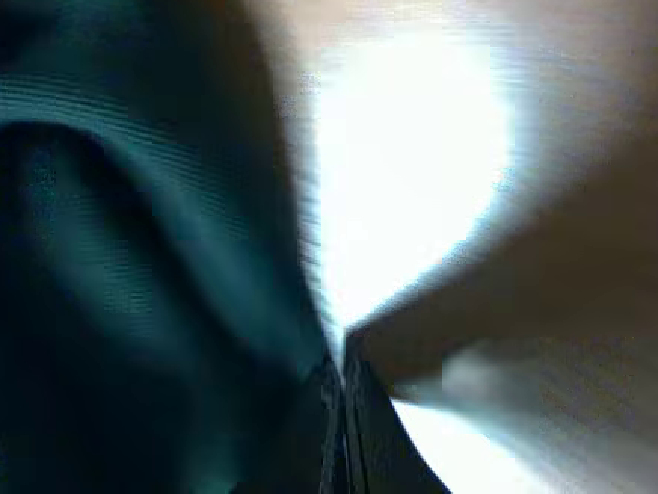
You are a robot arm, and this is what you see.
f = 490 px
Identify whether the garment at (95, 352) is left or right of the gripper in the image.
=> Going by the photo, left.
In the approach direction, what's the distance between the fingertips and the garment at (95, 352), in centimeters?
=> The garment at (95, 352): 1.6 cm.
